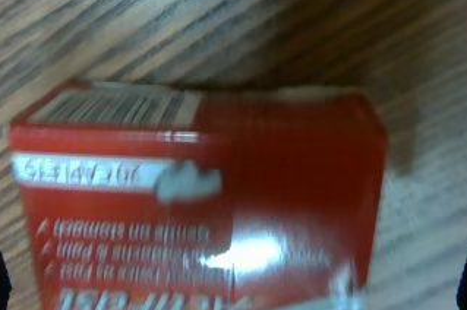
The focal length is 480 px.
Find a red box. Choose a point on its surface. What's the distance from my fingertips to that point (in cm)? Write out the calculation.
Where the fingertips would meet: at (226, 277), depth ≈ 9.5 cm
Red box: at (199, 193), depth ≈ 8.7 cm
Forward = object depth - fingertip depth = 8.7 - 9.5 = -0.8 cm
Right of the fingertips ≈ -0.5 cm
Down from the fingertips ≈ -1.8 cm
Straight-line distance = √(forward² + right² + down²) = √((-0.8)² + (-0.5)² + (-1.8)²) = 2.0 cm
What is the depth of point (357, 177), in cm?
8.3
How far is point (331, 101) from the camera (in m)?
0.10
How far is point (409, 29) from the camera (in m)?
0.10
